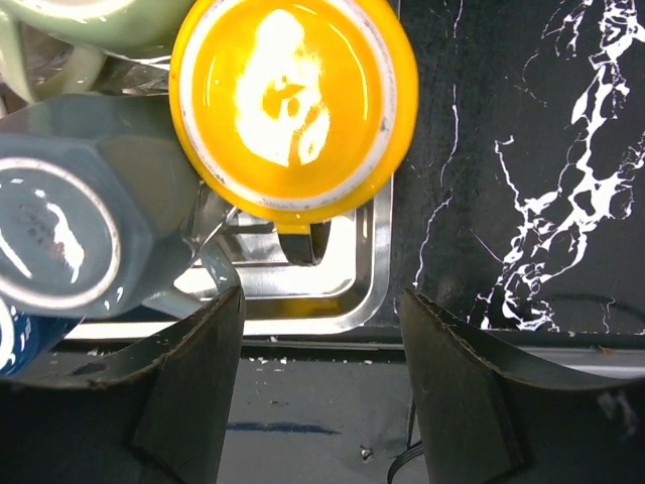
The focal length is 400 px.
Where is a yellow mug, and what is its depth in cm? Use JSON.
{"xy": [293, 106], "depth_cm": 12.3}
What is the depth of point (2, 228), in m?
0.112
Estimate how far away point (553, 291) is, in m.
0.251
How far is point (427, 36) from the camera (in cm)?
19.8
